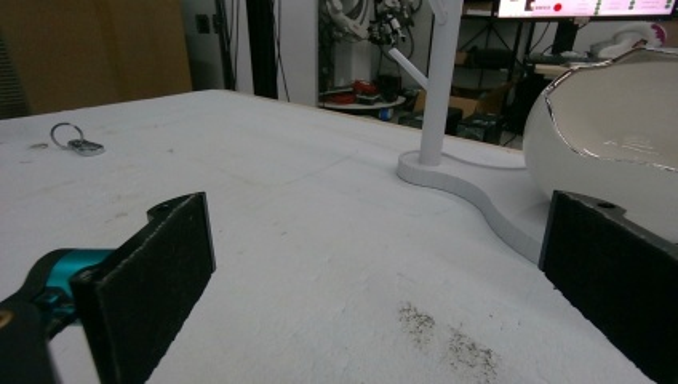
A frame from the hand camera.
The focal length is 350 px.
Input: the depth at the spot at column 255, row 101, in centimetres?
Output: about 60.8 cm
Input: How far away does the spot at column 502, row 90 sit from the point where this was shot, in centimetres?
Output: about 233.5 cm
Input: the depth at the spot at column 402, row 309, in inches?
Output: about 7.0 in
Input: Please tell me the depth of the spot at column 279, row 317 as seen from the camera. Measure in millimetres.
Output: about 174 mm
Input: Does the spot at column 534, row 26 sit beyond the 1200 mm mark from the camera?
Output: yep
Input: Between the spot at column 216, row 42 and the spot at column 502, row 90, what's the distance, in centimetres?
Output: about 190.4 cm
